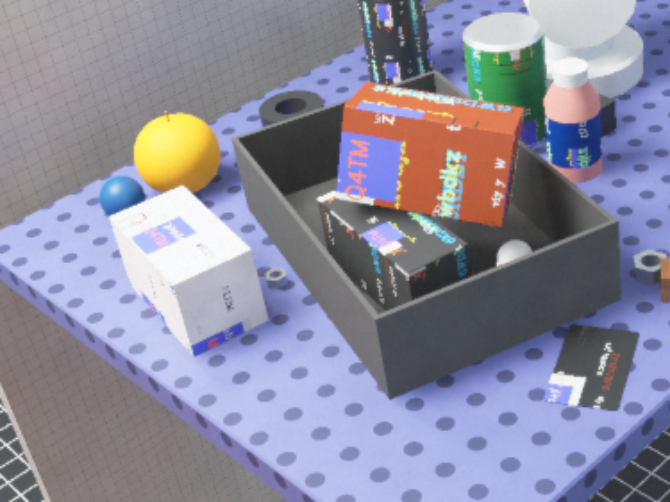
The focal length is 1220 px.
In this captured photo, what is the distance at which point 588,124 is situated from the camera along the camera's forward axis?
1036 mm

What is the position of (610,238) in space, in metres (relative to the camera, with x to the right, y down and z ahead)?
(0.204, -0.009, 0.891)

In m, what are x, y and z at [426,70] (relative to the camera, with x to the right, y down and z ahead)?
(0.093, -0.184, 1.241)

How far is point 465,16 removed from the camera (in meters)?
1.375

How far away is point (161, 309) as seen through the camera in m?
0.985

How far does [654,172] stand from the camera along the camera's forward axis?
1.063m

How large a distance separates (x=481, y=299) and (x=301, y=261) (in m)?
0.181

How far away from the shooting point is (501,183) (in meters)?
0.909

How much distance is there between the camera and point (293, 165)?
110.7 centimetres

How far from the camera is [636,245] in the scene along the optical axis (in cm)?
98.1

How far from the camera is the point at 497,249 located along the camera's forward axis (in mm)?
1003

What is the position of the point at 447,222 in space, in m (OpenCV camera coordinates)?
(0.097, -0.025, 1.046)

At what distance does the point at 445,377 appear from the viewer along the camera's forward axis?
2.922 feet
